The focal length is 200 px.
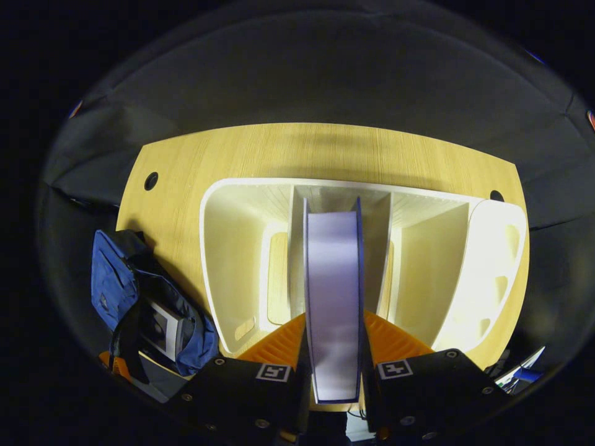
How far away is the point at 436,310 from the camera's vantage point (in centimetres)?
16.2

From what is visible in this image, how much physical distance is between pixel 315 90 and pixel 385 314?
0.424 metres

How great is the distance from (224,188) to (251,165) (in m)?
0.224

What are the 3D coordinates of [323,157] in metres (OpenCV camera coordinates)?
(0.046, -0.141, 0.350)

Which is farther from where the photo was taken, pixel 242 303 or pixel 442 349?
pixel 242 303

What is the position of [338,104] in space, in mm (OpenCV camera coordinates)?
(57, -222, 266)

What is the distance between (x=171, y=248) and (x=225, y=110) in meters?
0.331

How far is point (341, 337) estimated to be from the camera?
0.106m

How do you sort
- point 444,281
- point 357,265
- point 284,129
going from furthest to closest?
1. point 284,129
2. point 444,281
3. point 357,265

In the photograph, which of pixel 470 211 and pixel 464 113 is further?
pixel 464 113

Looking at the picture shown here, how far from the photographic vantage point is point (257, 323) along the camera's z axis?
0.305 metres

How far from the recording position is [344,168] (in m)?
0.340

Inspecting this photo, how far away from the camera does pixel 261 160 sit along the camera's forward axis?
1.203ft

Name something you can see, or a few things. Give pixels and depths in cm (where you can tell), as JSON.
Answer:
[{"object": "schoolbag", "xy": [112, 279]}, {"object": "white bookshelf", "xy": [233, 260], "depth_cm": 23.5}]

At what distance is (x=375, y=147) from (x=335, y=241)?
1.016ft

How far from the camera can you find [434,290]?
0.581ft

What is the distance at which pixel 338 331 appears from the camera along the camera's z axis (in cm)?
10.7

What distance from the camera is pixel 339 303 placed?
11.2cm
